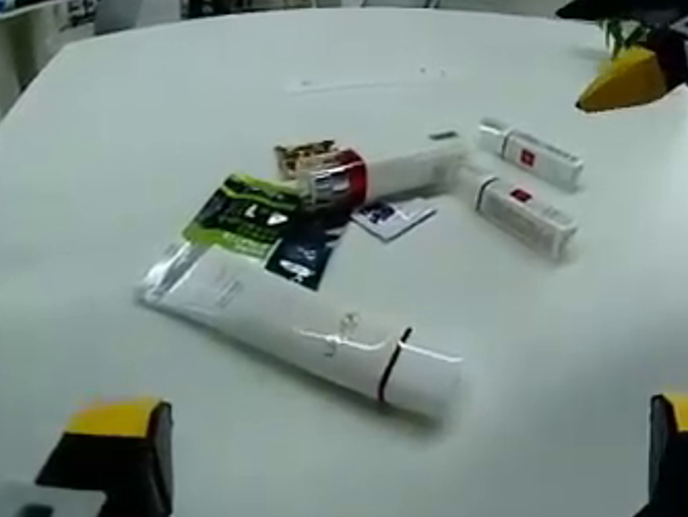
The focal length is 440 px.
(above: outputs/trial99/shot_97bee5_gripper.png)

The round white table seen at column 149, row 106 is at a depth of 52 centimeters.
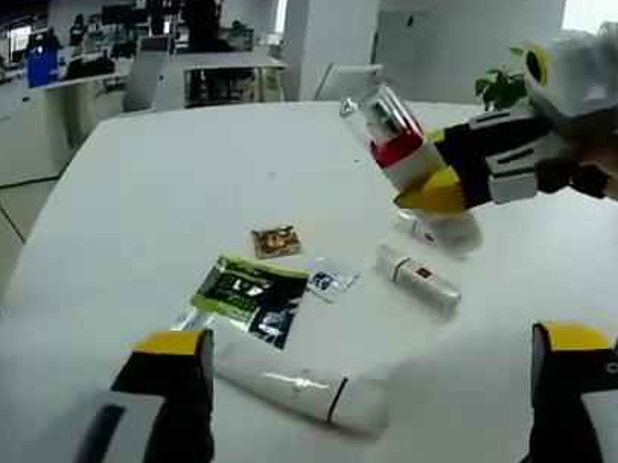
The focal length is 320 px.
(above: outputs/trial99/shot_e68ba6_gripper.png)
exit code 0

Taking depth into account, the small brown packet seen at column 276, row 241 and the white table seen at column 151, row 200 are 26 centimeters apart.
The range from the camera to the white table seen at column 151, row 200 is 53 centimeters.
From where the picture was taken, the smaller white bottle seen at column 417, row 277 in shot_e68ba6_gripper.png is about 36 centimeters away.
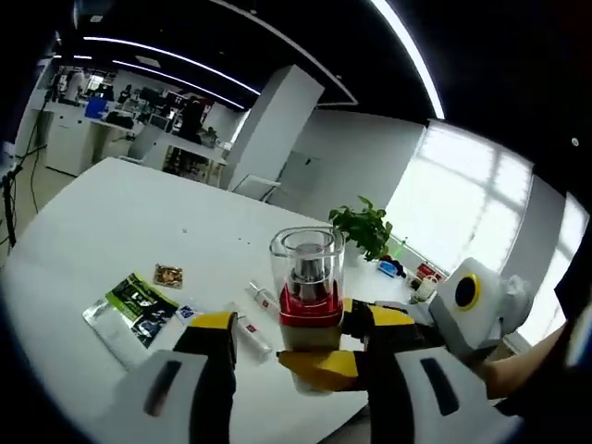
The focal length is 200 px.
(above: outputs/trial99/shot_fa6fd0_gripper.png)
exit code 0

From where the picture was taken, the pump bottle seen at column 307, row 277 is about 9 centimeters away.
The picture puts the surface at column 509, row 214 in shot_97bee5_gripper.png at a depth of 34 centimeters.
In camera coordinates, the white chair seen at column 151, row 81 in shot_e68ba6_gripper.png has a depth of 171 centimeters.
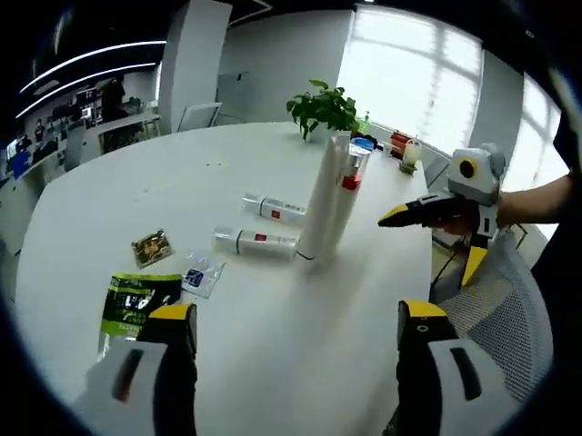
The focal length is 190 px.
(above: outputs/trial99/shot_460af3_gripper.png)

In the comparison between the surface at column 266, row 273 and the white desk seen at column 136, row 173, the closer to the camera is the surface at column 266, row 273.
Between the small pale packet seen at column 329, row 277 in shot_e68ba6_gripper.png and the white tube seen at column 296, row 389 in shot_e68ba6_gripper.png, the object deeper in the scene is the small pale packet.
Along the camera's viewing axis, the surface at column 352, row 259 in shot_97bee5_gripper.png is 32 centimeters out.
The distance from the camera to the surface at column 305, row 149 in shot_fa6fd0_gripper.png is 376 centimeters.
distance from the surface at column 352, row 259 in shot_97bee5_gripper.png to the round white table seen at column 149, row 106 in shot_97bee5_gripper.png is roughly 39 centimeters
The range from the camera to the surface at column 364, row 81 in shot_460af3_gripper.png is 184 centimeters.
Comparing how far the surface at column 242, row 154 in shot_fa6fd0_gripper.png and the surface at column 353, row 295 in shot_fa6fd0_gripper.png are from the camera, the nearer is the surface at column 353, row 295 in shot_fa6fd0_gripper.png.
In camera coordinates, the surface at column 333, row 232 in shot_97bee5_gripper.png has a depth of 34 centimeters.
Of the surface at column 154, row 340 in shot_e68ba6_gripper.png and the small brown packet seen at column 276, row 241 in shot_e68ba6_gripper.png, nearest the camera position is the surface at column 154, row 340 in shot_e68ba6_gripper.png.
